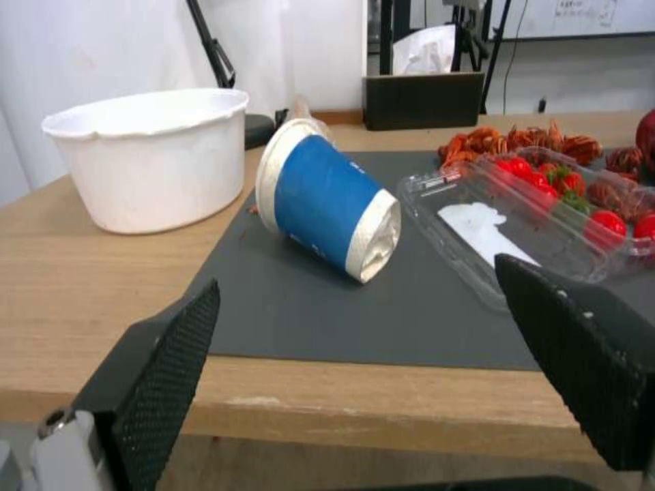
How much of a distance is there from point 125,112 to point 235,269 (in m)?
0.30

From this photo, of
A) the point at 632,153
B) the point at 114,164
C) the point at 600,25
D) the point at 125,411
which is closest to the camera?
the point at 125,411

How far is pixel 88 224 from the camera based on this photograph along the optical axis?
0.40 m

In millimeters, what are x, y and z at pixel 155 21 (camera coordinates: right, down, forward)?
(-370, -377, 722)

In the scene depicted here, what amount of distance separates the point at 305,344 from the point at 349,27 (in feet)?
1.94

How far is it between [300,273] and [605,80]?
3.09m

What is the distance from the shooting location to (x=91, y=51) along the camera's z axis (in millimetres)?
752

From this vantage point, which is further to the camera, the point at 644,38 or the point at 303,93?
the point at 644,38

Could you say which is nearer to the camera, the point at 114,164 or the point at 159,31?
the point at 114,164

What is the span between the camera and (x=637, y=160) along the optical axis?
407mm

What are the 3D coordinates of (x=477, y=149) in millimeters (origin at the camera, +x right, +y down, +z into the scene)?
(216, -107, 466)

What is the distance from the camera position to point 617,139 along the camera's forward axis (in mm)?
565

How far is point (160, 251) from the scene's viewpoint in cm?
33.9

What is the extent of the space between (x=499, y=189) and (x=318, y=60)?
46.3cm

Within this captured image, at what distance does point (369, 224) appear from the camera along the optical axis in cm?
25.9

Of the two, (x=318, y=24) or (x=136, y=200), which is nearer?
(x=136, y=200)

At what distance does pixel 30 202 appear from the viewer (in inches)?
18.09

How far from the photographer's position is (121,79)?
0.77m

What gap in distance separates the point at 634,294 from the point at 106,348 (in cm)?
39.4

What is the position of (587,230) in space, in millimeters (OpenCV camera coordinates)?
(223, -12, 277)

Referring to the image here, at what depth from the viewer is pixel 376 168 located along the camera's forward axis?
1.610ft

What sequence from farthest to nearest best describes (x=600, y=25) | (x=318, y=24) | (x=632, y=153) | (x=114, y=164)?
(x=600, y=25) > (x=318, y=24) > (x=632, y=153) > (x=114, y=164)

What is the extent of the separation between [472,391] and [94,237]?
0.39 metres
